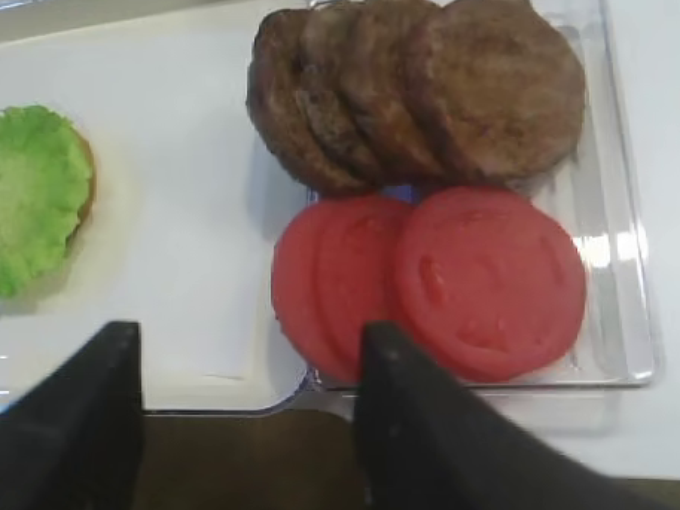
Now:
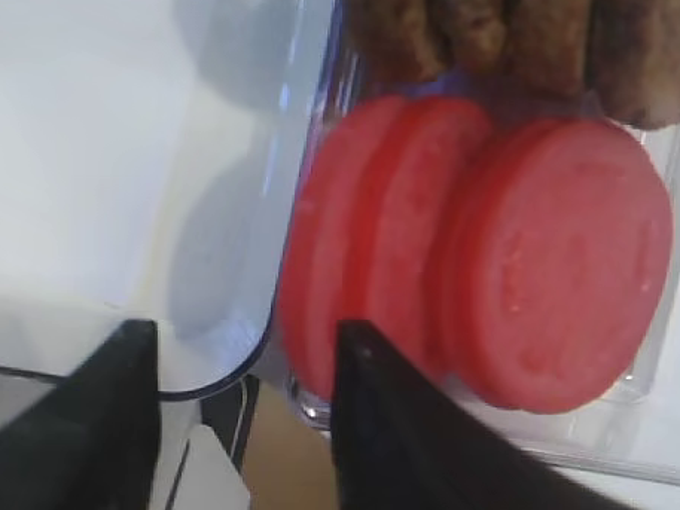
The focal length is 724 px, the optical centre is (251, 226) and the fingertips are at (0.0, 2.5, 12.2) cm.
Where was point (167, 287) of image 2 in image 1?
[267, 361]
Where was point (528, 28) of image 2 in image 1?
[376, 144]
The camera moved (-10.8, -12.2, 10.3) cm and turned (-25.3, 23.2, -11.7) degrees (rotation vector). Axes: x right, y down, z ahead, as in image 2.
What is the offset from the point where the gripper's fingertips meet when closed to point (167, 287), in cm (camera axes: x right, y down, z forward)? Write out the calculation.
Match in image 1: (267, 361)
Lens distortion: small
With the camera's turn undone = (267, 361) rotated by (25.3, -23.2, 11.7) degrees = (-42, -2)
Shift in y = -2 - 287 = -289 px
Pixels from centre = -2 - 226 = -228 px
Depth = (focal length × move down - pixels from centre × move ahead) / shift = (724 × (-12.2) - (-228) × 10.3) / (-289) = (-8832.8 - (-2348.4)) / (-289) = -6484.4 / (-289) = 22.4 cm
Right of the camera = (x - centre x) × depth / focal length = (167 - 251) × 22.4 / 724 = -2.6 cm
Down from the camera = (y - centre y) × depth / focal length = (287 - 226) × 22.4 / 724 = 1.9 cm
Offset = (right, down, depth) - fingertips = (-2.6, 1.9, 22.4) - (0.0, 2.5, 12.2) = (-2.6, -0.6, 10.2) cm
If I closed now, would that point be between the fingertips? no
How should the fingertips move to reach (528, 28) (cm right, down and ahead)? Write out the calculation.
Match in image 1: (376, 144)
Lens distortion: small
With the camera's turn undone = (376, 144) rotated by (25.3, -23.2, 11.7) degrees = (126, -226)
Shift in x = 126 - 528 = -402 px
Pixels from centre = 126 - 251 = -125 px
Depth = (focal length × move right - pixels from centre × move ahead) / shift = (724 × (-10.8) - (-125) × 10.3) / (-402) = (-7819.2 - (-1287.5)) / (-402) = -6531.7 / (-402) = 16.2 cm
Right of the camera = (x - centre x) × depth / focal length = (528 - 251) × 16.2 / 724 = 6.2 cm
Down from the camera = (y - centre y) × depth / focal length = (28 - 226) × 16.2 / 724 = -4.4 cm
Offset = (right, down, depth) - fingertips = (6.2, -4.4, 16.2) - (0.0, 2.5, 12.2) = (6.2, -6.9, 4.0) cm
If I closed now, would that point be between the fingertips? no
